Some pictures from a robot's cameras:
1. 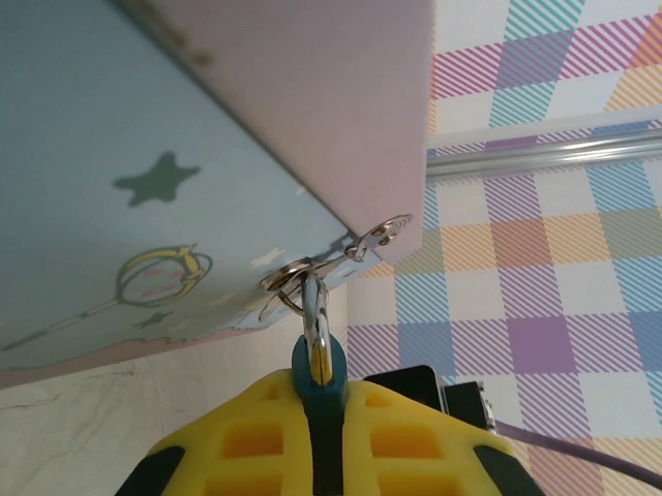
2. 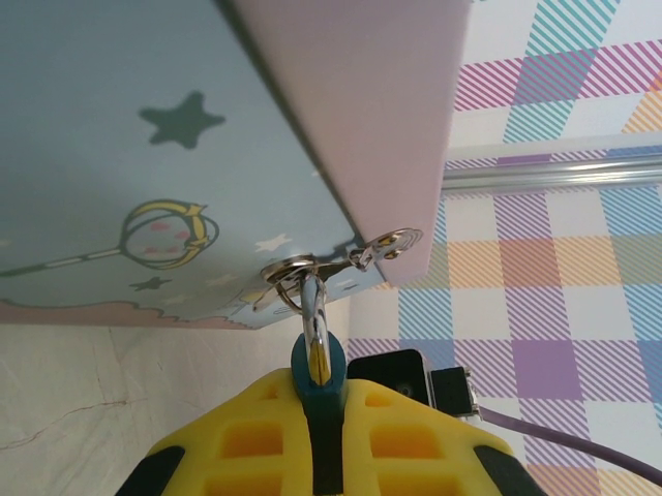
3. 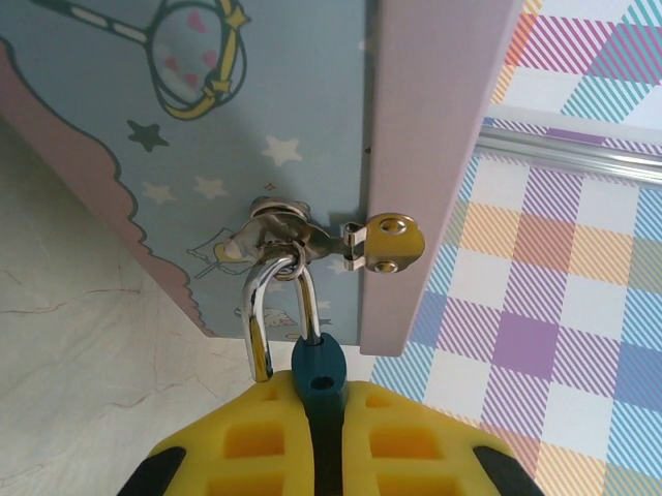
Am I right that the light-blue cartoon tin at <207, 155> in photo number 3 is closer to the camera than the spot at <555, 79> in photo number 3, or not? yep
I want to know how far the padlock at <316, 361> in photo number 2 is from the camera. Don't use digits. three inches
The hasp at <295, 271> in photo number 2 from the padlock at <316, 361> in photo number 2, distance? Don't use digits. one inch
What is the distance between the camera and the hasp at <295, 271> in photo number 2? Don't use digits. four inches
